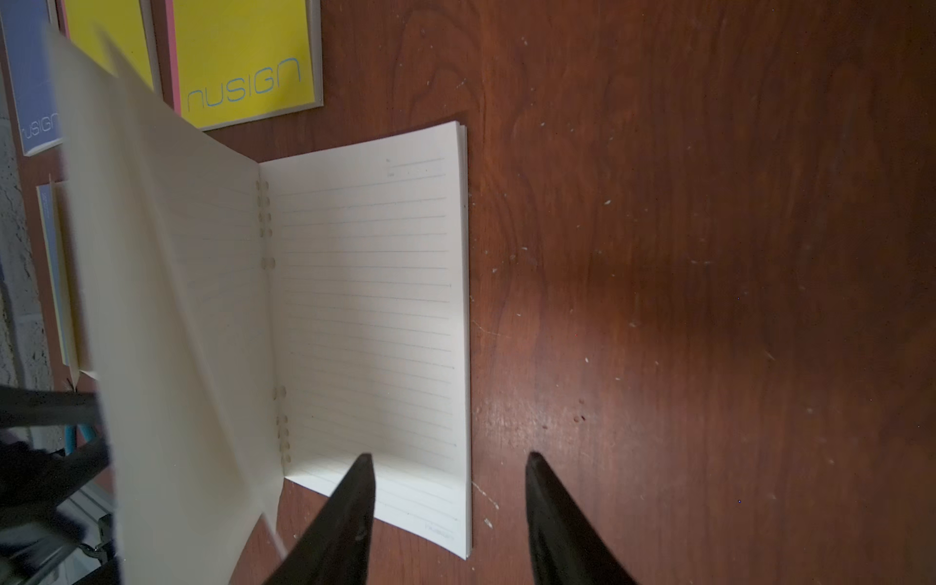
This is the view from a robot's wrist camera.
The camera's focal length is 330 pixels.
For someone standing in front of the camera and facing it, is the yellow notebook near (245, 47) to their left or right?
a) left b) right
b
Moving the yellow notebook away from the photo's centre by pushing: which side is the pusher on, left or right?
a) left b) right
b
